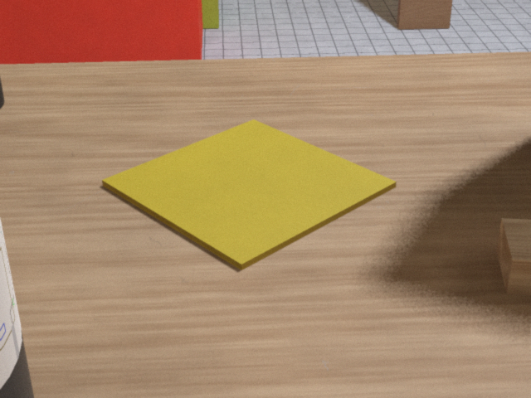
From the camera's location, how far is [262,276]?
0.346 m

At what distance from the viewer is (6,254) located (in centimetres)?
23.8

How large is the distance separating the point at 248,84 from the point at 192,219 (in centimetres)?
16.7

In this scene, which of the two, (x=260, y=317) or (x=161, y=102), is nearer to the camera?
(x=260, y=317)

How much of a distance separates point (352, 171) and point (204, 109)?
0.375ft

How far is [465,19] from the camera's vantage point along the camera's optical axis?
2.661 m

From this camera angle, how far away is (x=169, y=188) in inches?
15.90

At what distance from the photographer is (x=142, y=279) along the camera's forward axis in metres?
0.344

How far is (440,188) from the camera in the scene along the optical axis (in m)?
0.409

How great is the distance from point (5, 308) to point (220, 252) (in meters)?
0.136

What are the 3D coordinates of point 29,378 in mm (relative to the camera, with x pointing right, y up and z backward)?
(-73, -55, -259)

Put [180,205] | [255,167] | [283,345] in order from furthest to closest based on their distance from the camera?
1. [255,167]
2. [180,205]
3. [283,345]

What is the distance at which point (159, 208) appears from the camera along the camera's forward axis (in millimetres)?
388

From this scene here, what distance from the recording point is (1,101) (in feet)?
1.625

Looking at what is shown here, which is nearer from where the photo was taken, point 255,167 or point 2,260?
point 2,260

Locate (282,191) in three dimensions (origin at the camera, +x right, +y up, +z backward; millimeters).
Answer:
(8, 4, -401)

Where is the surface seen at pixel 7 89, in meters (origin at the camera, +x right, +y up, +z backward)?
(-0.159, 0.067, -0.520)

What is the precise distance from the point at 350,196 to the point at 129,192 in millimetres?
105

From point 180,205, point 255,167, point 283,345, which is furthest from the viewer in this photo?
point 255,167

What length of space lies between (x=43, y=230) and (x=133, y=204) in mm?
44

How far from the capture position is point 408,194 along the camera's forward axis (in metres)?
0.404

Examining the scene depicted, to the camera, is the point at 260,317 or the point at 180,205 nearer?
the point at 260,317

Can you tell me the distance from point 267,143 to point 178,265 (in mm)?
116
